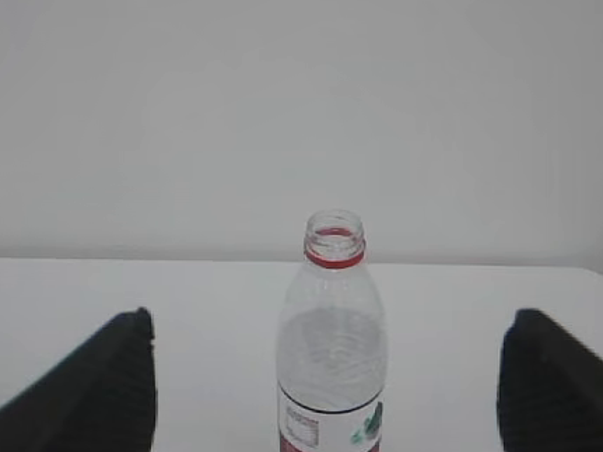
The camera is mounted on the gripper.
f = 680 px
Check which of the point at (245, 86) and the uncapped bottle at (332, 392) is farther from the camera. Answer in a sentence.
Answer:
Of the point at (245, 86) and the uncapped bottle at (332, 392), the more remote from the camera is the point at (245, 86).
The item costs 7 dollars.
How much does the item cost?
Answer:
7 dollars
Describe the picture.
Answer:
An open clear plastic bottle stands in front of a plain white and grey background, with dark gripper fingers on either side.
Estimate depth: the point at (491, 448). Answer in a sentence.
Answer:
From the viewpoint of this photo, the point at (491, 448) is 50.0 centimetres away.
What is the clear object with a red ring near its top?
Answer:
It is a clear plastic bottle.
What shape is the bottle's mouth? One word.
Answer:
Round
